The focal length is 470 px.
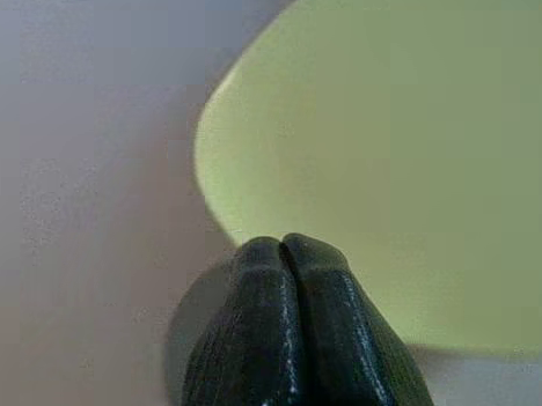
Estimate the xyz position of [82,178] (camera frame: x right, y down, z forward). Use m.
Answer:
(-0.179, -0.023, 0.440)

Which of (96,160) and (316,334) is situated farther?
(96,160)

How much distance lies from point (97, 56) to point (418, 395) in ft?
1.259

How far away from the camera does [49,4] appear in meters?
0.328

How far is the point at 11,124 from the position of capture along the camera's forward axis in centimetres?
36.0

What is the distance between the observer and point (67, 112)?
1.278 ft

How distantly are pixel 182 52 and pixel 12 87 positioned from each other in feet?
0.506

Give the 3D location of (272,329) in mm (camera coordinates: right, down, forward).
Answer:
(0, 17, 64)

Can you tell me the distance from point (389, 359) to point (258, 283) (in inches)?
0.87

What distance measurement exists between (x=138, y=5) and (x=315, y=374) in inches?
15.12

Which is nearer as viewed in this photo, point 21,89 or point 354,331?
point 354,331

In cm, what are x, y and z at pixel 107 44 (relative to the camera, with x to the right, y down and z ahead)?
(-13.4, -12.9, 38.0)

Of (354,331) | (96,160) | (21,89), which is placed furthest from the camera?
(96,160)

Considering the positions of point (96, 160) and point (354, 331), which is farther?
point (96, 160)

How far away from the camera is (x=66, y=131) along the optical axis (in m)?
0.399

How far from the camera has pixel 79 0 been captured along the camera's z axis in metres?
0.342

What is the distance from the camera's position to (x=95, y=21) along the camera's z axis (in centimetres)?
36.1

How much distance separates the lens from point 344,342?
62 mm

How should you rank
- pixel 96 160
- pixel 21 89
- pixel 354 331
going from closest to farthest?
pixel 354 331 < pixel 21 89 < pixel 96 160

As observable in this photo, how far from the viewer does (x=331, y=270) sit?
7.6 cm

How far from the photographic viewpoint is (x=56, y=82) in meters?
0.366
